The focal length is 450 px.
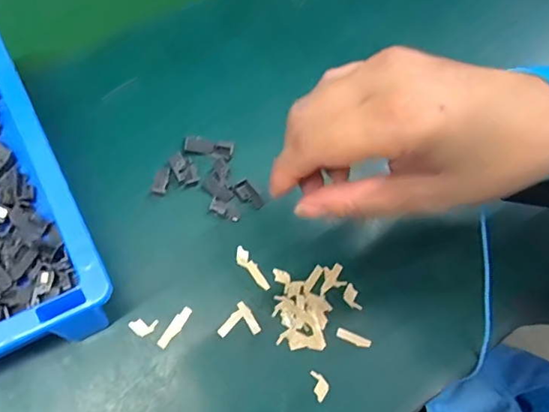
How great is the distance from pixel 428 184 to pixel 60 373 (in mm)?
229

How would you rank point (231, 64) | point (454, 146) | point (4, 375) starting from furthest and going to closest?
point (231, 64), point (4, 375), point (454, 146)

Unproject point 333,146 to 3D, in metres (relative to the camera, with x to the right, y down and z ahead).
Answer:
(0.023, -0.024, 0.184)

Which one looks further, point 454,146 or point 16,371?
point 16,371

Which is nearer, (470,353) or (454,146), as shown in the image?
(454,146)

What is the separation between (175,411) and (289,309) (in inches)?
3.70

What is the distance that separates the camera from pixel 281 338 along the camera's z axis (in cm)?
28.7

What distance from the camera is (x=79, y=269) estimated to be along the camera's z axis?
0.213 m

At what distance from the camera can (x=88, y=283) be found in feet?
0.692

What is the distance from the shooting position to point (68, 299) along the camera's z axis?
0.207 m

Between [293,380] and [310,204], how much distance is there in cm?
13.0

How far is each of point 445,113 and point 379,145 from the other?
2.5cm

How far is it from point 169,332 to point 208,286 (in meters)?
0.039

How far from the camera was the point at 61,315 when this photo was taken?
205 mm

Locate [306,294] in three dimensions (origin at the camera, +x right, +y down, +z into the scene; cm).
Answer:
(2.0, 5.9, 30.0)

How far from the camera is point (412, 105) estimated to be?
0.171m

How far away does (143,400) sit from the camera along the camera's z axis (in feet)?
0.849

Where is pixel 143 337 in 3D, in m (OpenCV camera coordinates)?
(-0.082, 0.082, 0.271)

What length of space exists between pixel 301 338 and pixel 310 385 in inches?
1.10

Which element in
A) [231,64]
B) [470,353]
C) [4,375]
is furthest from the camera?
[231,64]

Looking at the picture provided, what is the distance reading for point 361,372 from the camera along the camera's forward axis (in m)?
0.290

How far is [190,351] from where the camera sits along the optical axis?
27.4cm
